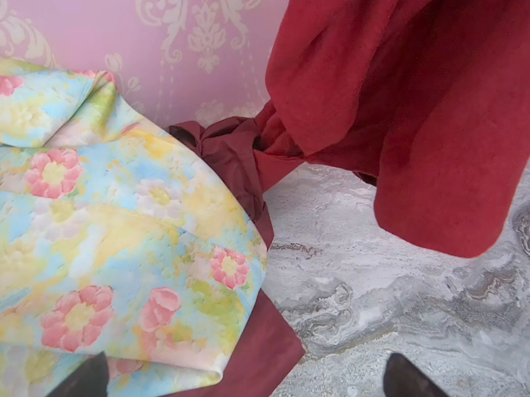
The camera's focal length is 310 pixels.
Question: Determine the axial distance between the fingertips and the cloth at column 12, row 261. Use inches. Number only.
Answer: 5.5

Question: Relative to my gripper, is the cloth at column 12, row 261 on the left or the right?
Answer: left

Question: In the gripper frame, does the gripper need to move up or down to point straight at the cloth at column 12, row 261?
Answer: down

